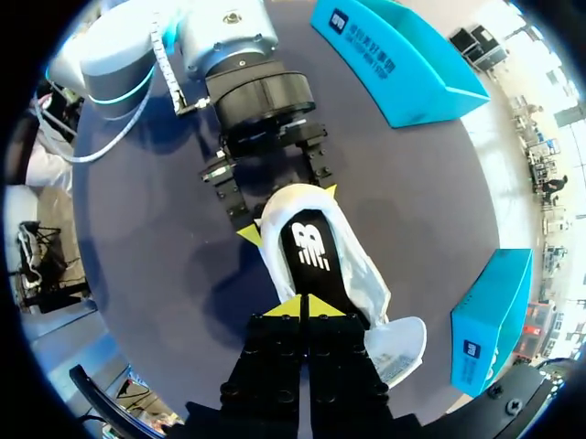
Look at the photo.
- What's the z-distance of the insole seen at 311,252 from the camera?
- Depth: 20.8 centimetres.
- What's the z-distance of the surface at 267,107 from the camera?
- Depth: 9.5 centimetres.
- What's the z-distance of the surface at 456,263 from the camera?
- Depth: 31.5 centimetres.
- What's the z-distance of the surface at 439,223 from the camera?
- Depth: 30.6 centimetres.
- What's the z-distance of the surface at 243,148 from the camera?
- Depth: 16.0 centimetres.
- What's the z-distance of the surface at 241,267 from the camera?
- Depth: 23.2 centimetres.
